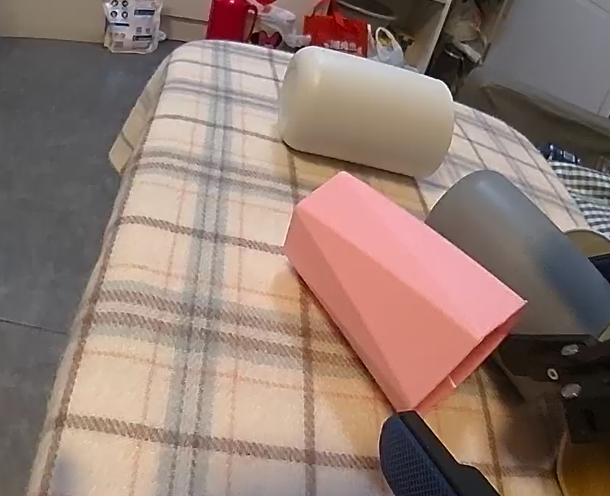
Q: Depth estimate for the surface at column 511, row 30, please. (Unit: inches) Leave out the unit.
A: 69.6
Q: Measure how far the surface at column 90, row 312 and the surface at column 494, row 123 are from each other. (Unit: inches) Leave out the unit.
A: 18.2
Q: How much distance lies between the surface at column 511, row 30 and the surface at column 393, row 325, point to point in inches? Leave out the unit.
A: 81.2
Q: nearer the camera? the surface at column 494, row 123 or the surface at column 393, row 325
A: surface at column 393, row 325
Q: Please report the distance between the lens and the surface at column 87, row 301. (Unit: inches) Leave out the unit.
A: 7.2
Q: At what distance from the camera does the surface at column 90, row 312 appear in inches? Leave out the unit.
A: 7.0
Q: distance from the surface at column 542, row 114 to the surface at column 87, row 301 in inches? Leave out the unit.
A: 40.6
